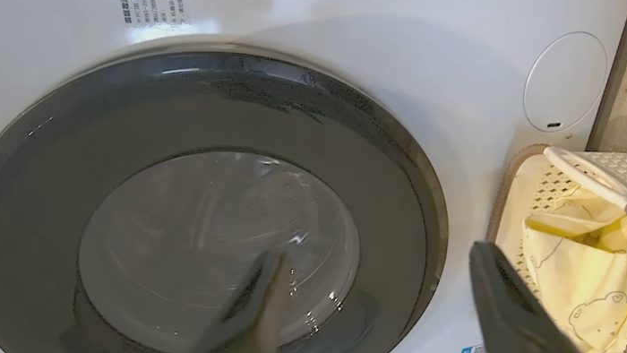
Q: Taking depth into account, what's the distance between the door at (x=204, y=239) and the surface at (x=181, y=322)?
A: 12.2 centimeters
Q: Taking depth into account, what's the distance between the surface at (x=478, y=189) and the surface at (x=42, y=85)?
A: 45.3 centimeters
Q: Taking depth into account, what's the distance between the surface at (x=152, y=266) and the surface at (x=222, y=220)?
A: 9.4 centimeters
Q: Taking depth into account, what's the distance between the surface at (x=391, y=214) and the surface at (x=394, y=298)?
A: 12.8 centimeters
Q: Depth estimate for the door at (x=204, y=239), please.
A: 50.7 centimeters
